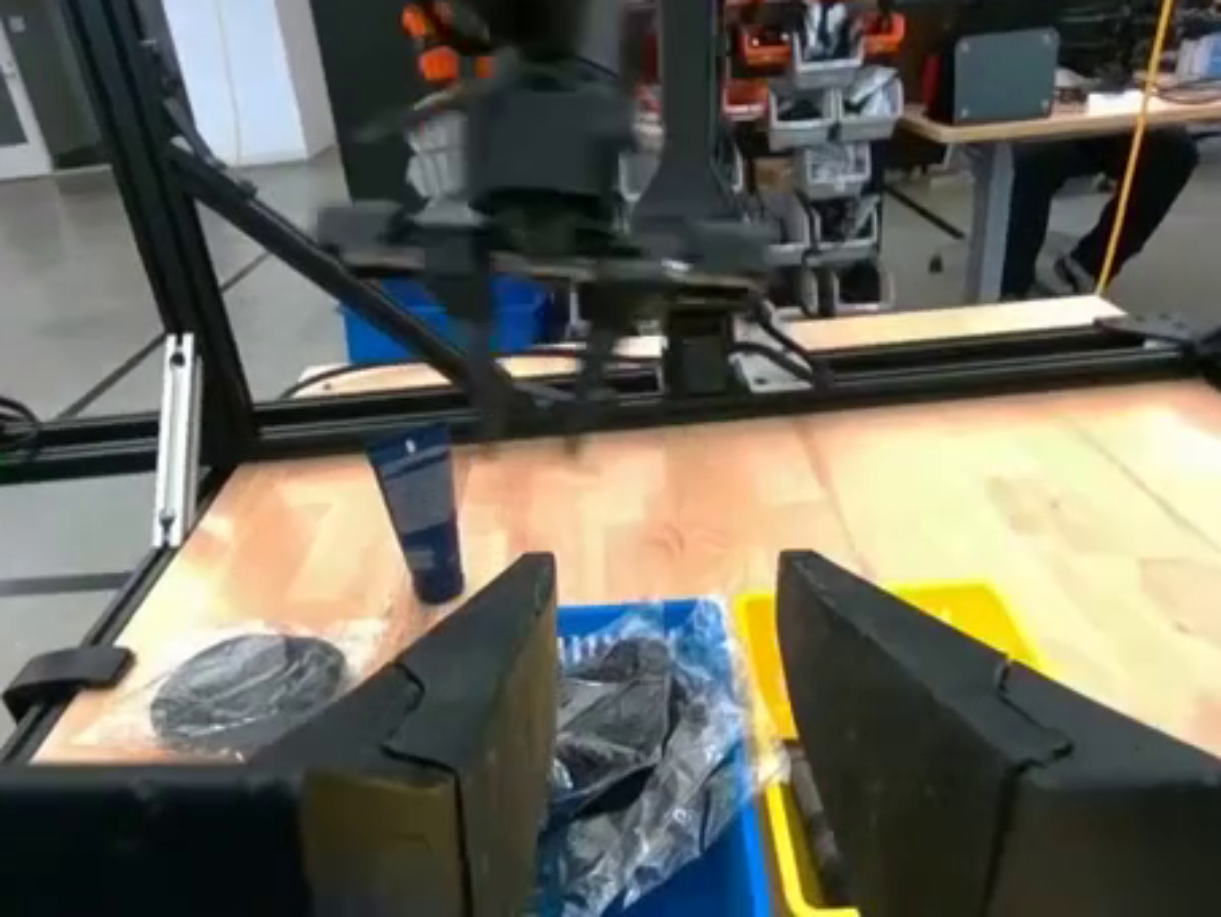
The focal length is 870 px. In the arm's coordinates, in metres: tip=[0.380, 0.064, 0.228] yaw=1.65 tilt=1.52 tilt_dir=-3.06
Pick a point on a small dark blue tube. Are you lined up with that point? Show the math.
Small dark blue tube: pixel (410, 458)
Spot straight below the gripper: below the picture
Error right in the picture ≈ -0.113 m
Error up in the picture ≈ 0.315 m
Picture right, in the arm's axes = (cos(yaw), sin(yaw)) = (cos(1.65), sin(1.65)) = (-0.079, 0.997)
Picture up, in the arm's axes = (-sin(yaw), cos(yaw)) = (-0.997, -0.079)
Move = error right × picture right + error up × picture up = -0.113 × (-0.079, 0.997) + 0.315 × (-0.997, -0.079) = (-0.305, -0.138) m
New position = tip + move = (0.380, 0.064) + (-0.305, -0.138) = (0.075, -0.074) m
Length of the move = √((-0.305)² + (-0.138)²) = 0.335 m
Lined up (within 0.02 m)? 0.335 ≥ 0.02, so no
